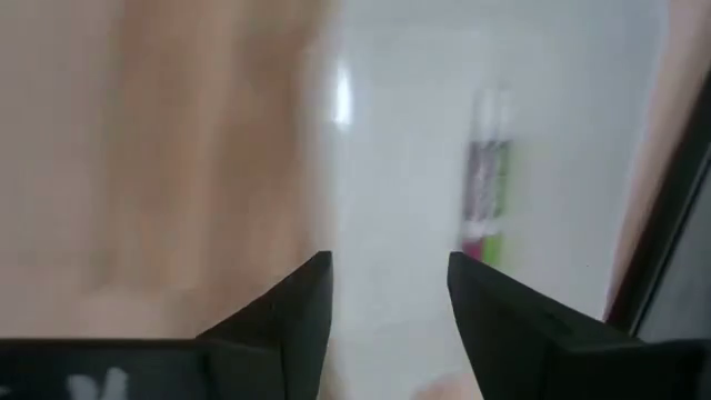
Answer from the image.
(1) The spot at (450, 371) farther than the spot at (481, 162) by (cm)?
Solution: 3.5
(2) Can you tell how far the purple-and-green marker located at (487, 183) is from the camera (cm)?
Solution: 22.9
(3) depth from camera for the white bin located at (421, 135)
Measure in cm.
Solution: 20.2
